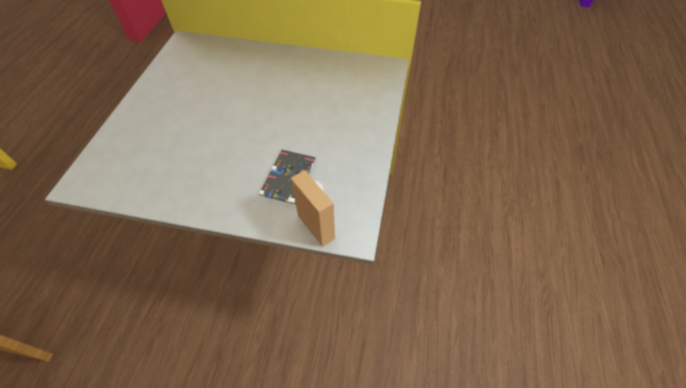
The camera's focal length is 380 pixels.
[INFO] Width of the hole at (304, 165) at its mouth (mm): 24
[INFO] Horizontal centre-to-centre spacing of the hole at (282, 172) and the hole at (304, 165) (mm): 73
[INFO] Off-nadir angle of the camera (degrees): 35
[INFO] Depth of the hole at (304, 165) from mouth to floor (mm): 5
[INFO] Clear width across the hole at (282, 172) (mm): 33
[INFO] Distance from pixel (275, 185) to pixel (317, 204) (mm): 294
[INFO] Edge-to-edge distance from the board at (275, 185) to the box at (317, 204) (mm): 37
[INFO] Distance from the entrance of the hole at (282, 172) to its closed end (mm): 5
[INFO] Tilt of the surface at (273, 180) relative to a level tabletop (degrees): 0
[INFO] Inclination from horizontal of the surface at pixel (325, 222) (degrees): 90
